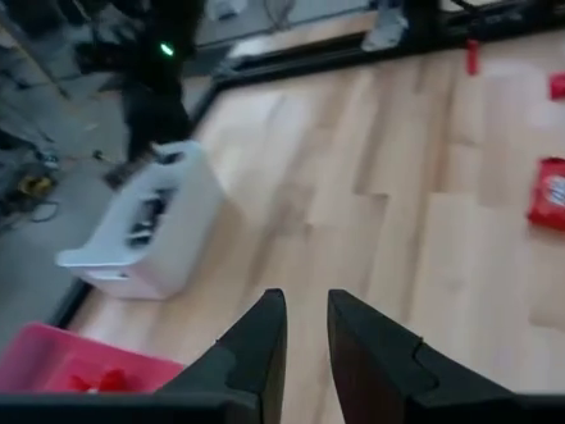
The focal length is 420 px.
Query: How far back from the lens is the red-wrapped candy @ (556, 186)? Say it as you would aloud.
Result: thirty-six centimetres
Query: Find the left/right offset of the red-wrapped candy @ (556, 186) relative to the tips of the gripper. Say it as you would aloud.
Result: twenty-four centimetres right
